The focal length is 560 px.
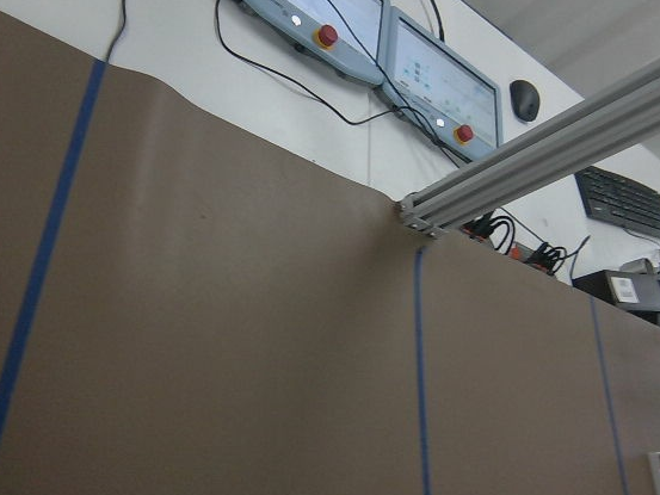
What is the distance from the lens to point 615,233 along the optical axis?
131.0cm

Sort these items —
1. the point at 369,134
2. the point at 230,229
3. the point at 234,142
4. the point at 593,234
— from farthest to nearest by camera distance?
1. the point at 593,234
2. the point at 369,134
3. the point at 234,142
4. the point at 230,229

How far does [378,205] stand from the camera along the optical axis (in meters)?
0.671

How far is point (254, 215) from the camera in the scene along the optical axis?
55.3 cm

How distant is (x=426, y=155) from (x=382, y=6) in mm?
272

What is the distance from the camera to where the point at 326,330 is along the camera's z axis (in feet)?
1.839

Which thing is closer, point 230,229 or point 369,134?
point 230,229

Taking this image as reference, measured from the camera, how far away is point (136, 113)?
507mm

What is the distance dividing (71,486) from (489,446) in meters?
0.459

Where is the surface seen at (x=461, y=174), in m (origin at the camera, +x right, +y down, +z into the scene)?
(0.148, -0.082, 0.625)

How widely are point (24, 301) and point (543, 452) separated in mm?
619

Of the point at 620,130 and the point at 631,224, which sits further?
the point at 631,224

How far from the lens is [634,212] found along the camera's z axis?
1392 mm

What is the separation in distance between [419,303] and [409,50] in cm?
52.4

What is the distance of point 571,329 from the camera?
2.773ft

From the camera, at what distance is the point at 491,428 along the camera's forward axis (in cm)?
66.1

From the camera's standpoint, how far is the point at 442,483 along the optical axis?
1.918ft

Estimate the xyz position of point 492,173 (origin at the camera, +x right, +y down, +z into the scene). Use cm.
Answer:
(17.2, -7.9, 59.0)

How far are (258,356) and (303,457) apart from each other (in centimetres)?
9.9

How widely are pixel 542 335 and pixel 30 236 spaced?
66.2 cm

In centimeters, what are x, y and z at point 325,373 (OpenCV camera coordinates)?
(-0.5, 12.4, 54.2)

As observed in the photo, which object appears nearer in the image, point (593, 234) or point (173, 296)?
point (173, 296)

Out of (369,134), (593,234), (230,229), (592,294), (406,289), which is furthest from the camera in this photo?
(593,234)
